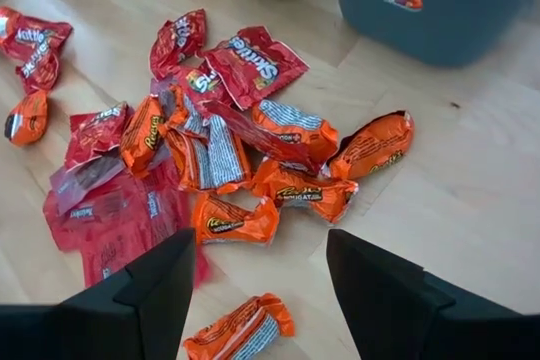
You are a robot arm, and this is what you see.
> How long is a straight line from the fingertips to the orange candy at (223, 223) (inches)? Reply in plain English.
I'd put it at 4.8 inches.
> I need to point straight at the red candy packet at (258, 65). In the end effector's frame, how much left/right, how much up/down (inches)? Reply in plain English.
It's 0.5 inches right and 2.0 inches up in the gripper's frame.
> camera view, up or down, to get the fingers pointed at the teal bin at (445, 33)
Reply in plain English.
Should be up.
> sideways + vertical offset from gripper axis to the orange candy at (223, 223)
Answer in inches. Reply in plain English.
The alignment correction needed for the orange candy at (223, 223) in the end effector's frame is 0.7 inches left and 2.1 inches down.
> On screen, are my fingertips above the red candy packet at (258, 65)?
No.
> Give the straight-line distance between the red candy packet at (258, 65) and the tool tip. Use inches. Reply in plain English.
Around 8.1 inches, I'd say.
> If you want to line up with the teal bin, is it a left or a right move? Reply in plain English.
Right, I think.
